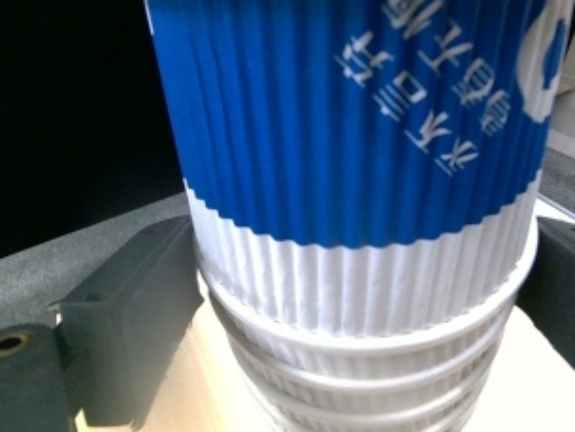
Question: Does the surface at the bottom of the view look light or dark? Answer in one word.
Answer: Light

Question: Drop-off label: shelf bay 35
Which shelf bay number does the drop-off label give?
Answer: Bay 35

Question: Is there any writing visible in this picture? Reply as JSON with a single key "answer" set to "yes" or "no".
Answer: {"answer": "yes"}

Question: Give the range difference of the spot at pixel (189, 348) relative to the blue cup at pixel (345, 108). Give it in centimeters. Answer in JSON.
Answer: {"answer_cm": 34.8}

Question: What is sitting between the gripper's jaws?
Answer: A stack of paper cups

